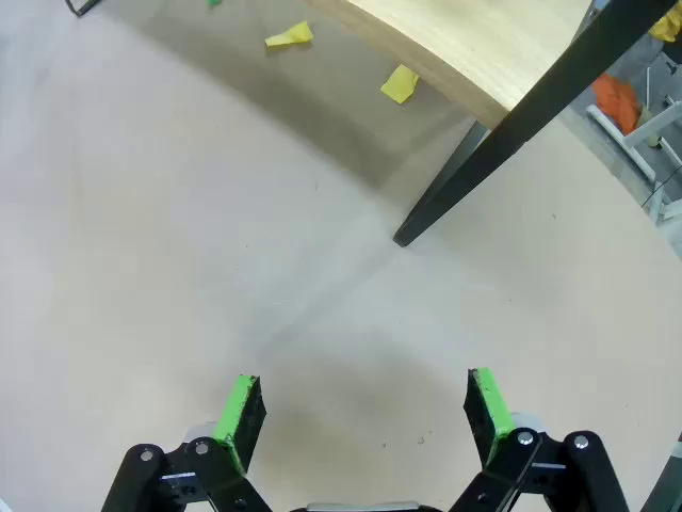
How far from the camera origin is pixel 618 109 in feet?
4.348

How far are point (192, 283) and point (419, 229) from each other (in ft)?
0.503

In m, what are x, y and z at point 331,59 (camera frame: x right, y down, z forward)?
(-0.006, -0.172, 0.289)

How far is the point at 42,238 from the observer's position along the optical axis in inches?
9.40

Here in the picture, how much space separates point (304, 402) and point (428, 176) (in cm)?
18.6

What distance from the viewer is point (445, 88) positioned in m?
0.121

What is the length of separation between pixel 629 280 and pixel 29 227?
1.730 feet

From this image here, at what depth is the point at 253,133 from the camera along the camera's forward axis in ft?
0.887

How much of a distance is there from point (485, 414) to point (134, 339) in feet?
0.744

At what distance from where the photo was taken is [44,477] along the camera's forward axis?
208 mm

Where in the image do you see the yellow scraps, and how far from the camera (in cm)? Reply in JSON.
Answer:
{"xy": [402, 84], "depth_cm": 28.6}

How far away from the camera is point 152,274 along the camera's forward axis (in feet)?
0.806

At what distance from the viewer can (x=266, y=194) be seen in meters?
0.263

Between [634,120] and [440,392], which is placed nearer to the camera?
[440,392]

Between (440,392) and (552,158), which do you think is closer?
(440,392)

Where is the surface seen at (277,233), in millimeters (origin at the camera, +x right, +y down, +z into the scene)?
(-42, -23, 260)

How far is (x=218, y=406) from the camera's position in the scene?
237 mm
